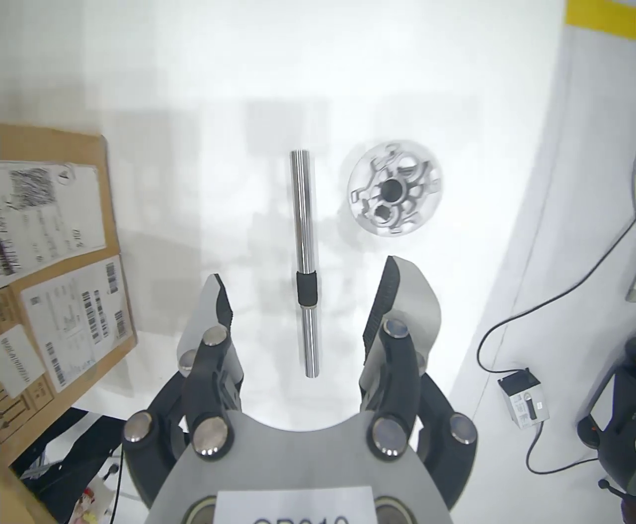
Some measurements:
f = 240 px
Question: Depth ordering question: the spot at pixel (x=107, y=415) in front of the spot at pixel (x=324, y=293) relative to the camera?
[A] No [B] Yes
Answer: [A]

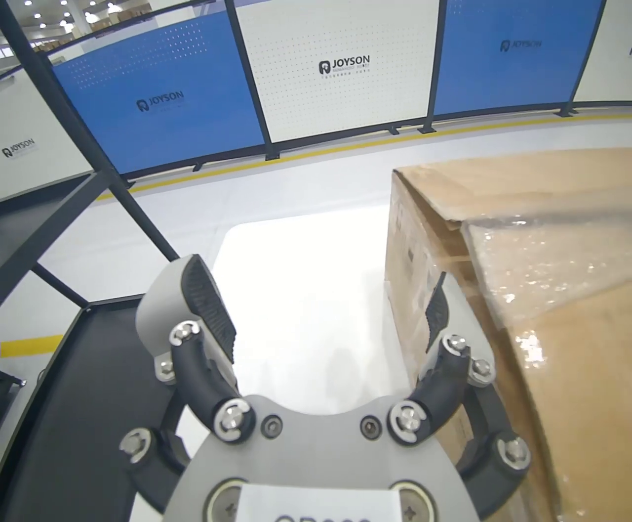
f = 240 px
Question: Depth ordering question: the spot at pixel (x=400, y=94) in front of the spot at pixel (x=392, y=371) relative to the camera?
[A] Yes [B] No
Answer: [B]

